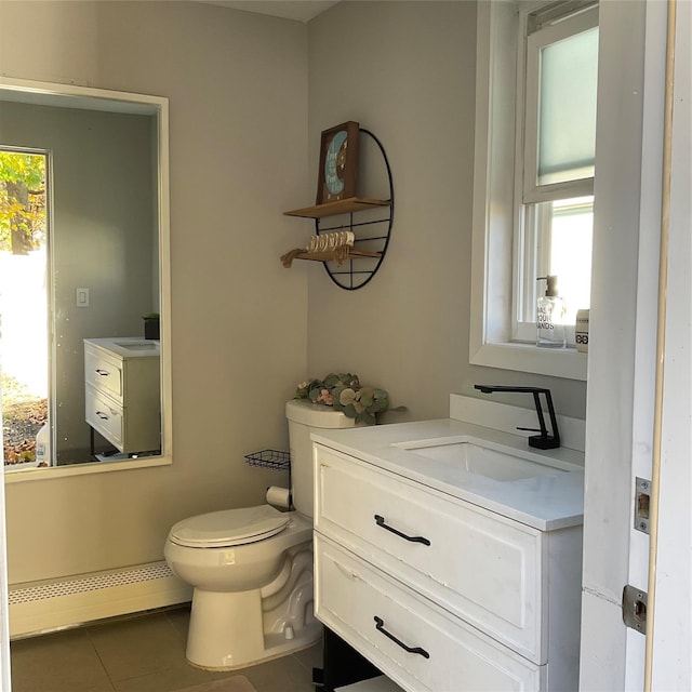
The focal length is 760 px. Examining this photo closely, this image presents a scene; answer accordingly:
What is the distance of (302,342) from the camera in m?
3.23

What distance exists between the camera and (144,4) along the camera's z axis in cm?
280

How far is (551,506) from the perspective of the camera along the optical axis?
4.78ft

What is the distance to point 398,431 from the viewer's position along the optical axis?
2.14 metres

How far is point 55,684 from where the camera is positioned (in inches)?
94.8

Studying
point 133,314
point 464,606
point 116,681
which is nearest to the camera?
point 464,606

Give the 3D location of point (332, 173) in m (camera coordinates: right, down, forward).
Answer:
(-0.05, -0.65, 2.87)

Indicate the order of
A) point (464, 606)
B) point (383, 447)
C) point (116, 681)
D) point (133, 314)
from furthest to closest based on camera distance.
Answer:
point (133, 314), point (116, 681), point (383, 447), point (464, 606)

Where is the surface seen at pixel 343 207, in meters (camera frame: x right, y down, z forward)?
(-0.01, -0.50, 2.73)

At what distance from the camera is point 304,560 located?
107 inches

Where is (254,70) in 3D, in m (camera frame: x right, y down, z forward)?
(-0.37, -1.10, 3.04)

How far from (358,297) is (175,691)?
1466 millimetres

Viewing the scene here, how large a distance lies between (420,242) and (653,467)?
1.78 meters

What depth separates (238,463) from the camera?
3.11m

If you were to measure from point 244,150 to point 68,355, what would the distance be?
1053mm

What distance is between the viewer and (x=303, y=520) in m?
2.72

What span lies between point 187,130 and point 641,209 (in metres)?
2.42

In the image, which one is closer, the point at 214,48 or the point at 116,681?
the point at 116,681

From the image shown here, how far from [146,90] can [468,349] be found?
1574 mm

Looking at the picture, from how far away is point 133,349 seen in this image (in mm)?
2895

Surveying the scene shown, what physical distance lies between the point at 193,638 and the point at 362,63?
2.11m

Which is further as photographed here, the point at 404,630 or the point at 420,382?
the point at 420,382

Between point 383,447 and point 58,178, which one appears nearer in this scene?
point 383,447
